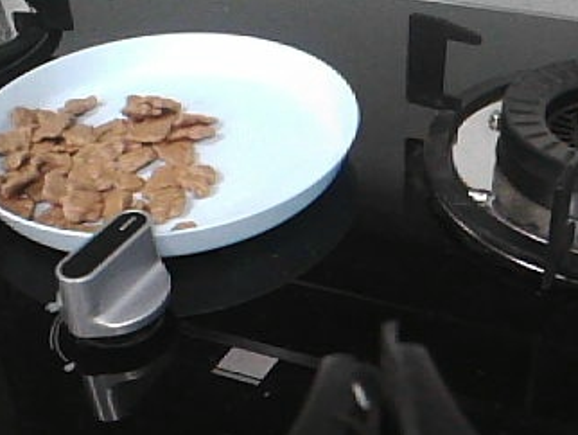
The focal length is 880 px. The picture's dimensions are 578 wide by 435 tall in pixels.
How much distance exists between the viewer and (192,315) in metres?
0.353

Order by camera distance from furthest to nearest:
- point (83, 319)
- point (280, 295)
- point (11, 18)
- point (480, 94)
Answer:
point (11, 18)
point (480, 94)
point (280, 295)
point (83, 319)

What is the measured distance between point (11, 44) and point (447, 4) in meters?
0.280

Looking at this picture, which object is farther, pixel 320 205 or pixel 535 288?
pixel 320 205

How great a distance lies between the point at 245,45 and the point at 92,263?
8.30 inches

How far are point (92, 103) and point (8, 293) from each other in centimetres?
14.0

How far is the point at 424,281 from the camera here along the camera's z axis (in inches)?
14.25

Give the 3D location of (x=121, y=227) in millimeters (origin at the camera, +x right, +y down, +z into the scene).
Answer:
(-63, 3, 338)

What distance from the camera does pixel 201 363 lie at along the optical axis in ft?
1.089

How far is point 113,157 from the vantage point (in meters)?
0.429

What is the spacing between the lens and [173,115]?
0.450 meters

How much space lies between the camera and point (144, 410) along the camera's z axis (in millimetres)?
317

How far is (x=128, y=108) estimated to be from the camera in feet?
1.513

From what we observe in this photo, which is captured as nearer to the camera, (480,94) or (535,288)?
(535,288)

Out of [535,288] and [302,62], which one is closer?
[535,288]

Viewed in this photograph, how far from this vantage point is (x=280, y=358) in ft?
1.090

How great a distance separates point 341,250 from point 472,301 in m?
0.061

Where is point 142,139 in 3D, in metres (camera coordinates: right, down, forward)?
(-0.071, -0.038, 0.436)

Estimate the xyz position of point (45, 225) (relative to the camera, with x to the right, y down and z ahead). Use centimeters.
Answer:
(-10.2, 0.3, 38.4)

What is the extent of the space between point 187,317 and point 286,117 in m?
0.146

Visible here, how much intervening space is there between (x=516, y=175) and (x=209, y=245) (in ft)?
0.463

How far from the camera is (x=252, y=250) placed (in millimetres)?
382

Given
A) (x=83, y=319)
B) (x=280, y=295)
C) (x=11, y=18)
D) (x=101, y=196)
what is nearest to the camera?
(x=83, y=319)
